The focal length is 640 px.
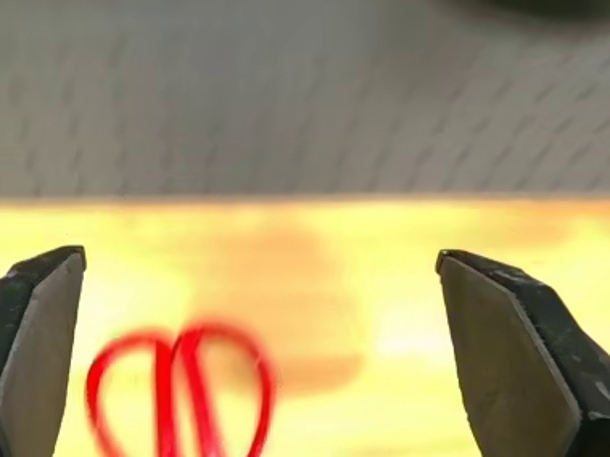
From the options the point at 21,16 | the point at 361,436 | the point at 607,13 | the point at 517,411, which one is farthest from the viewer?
the point at 361,436

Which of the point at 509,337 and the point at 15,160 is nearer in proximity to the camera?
the point at 509,337

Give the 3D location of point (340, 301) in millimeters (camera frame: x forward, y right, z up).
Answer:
(345, 18, -39)

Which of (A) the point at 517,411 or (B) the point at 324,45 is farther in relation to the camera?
(B) the point at 324,45

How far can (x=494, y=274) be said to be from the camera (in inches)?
4.27

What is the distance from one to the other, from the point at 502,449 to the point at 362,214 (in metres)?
0.286

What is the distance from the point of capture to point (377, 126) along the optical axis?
33.9 centimetres

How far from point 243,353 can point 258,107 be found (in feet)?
0.404

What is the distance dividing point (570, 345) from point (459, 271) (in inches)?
1.19

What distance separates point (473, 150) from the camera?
366 mm

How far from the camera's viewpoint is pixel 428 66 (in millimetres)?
312

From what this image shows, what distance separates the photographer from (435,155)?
363mm

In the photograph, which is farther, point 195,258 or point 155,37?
point 195,258

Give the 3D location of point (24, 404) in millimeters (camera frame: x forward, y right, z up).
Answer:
(84, -39, -25)

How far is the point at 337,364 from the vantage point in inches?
12.71

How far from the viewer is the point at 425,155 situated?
14.24 inches

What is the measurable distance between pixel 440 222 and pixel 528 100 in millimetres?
85

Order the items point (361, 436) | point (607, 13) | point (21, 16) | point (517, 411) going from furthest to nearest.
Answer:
point (361, 436), point (21, 16), point (607, 13), point (517, 411)

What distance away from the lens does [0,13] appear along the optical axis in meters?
0.246

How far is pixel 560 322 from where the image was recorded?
0.095 meters

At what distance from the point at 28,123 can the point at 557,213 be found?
0.312 metres

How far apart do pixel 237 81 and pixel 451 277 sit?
0.658 feet

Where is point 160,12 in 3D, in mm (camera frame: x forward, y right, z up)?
(260, -61, 91)
